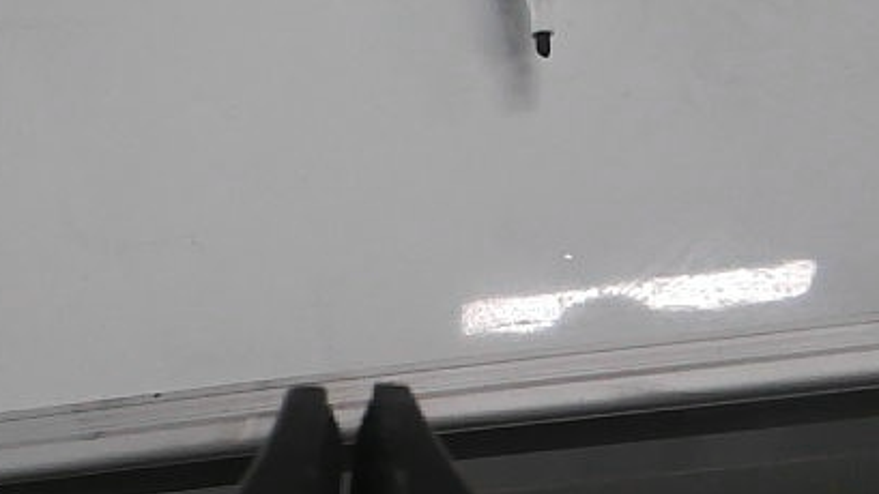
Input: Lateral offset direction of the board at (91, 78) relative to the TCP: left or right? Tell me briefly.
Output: My answer: left.
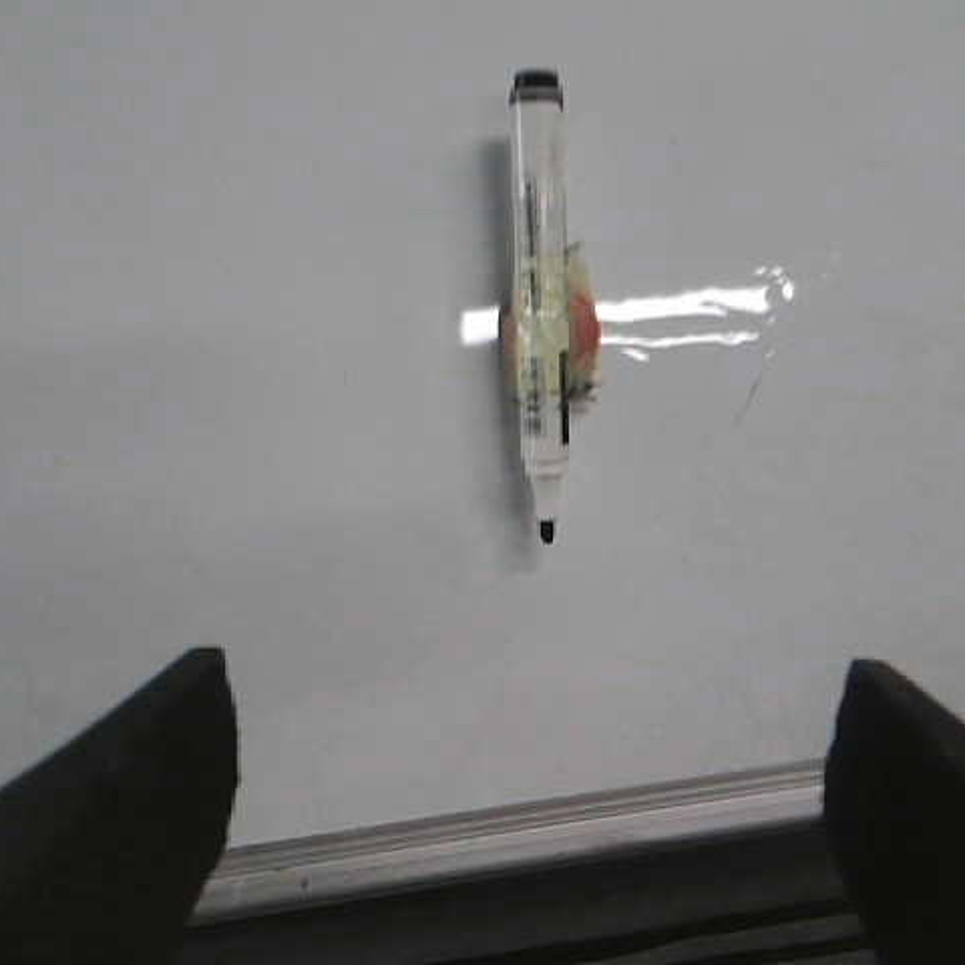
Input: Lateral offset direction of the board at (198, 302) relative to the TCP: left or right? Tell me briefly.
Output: My answer: left.
